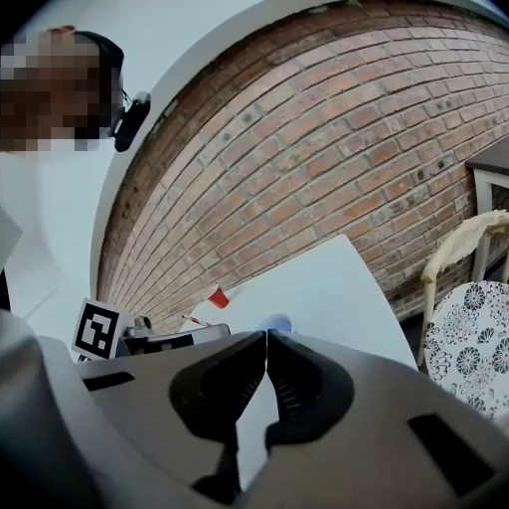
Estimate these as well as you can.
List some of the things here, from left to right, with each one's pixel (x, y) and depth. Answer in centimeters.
red cup: [215, 294], 53.3 cm
blue cup: [280, 322], 22.0 cm

